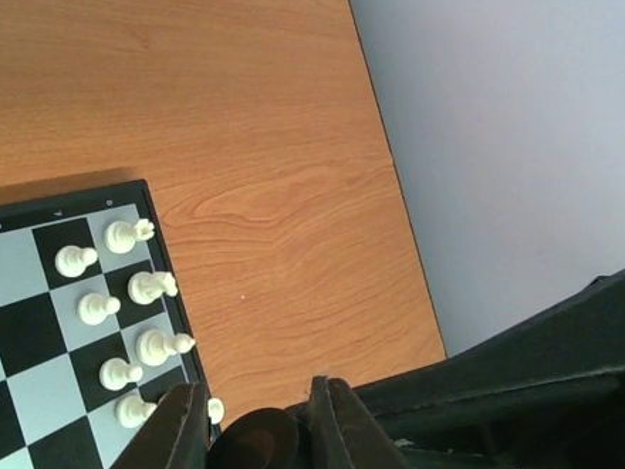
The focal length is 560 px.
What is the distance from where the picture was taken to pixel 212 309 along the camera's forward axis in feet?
1.190

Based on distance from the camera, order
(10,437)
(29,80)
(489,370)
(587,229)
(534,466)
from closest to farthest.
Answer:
(489,370) < (534,466) < (10,437) < (29,80) < (587,229)

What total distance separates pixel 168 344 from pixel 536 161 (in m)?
0.461

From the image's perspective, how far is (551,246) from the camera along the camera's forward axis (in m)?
0.609

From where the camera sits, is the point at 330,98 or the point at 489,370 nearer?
the point at 489,370

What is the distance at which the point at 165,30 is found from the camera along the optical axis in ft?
1.232

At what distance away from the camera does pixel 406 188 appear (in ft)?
2.245

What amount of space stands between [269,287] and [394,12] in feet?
1.329

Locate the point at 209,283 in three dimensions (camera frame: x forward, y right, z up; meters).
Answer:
(0.364, -0.068, -0.032)

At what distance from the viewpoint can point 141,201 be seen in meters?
0.314

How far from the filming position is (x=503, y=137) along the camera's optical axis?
2.014 ft

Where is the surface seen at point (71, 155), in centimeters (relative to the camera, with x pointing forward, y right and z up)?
(30.0, -13.6, 4.5)

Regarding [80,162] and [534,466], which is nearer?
[534,466]

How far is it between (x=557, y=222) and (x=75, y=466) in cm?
51.8

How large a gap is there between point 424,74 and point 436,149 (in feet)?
0.287

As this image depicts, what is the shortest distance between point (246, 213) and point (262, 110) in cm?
9.3

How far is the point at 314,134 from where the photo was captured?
1.629 feet

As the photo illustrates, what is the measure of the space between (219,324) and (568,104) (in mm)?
423

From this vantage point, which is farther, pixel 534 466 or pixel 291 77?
pixel 291 77

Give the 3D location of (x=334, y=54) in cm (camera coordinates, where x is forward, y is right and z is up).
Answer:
(55.1, 2.1, 17.9)

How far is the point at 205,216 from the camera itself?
373 millimetres

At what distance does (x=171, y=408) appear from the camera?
78 millimetres

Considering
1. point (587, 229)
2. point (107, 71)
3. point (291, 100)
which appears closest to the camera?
point (107, 71)
